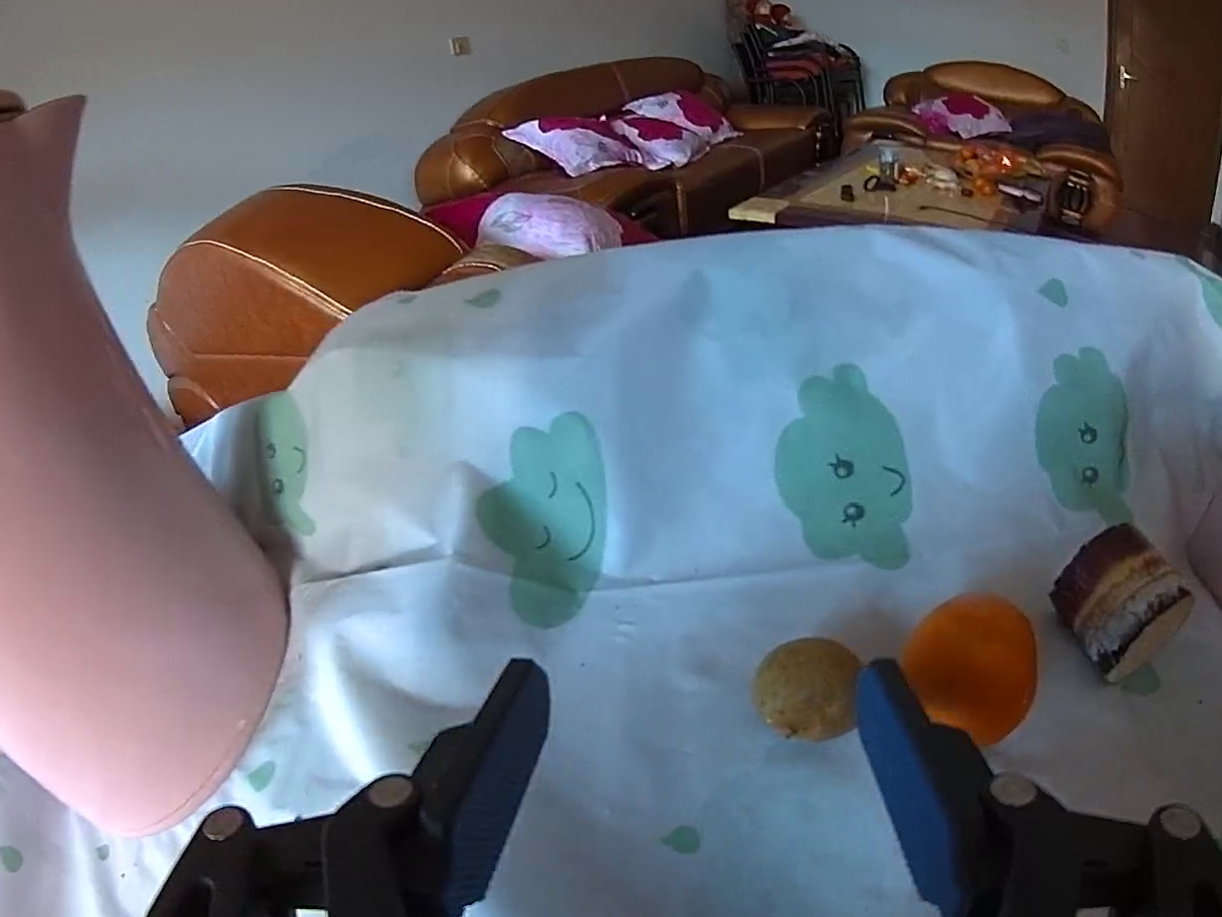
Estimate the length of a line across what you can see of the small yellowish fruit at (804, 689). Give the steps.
Actual size ≈ 2.4 cm
Edge pixels: (798, 739), (811, 638)
Size in pixels = √((811 - 798)² + (739 - 638)²) = 102 px
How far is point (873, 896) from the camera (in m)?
0.111
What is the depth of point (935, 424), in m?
0.192
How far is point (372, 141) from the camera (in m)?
1.764
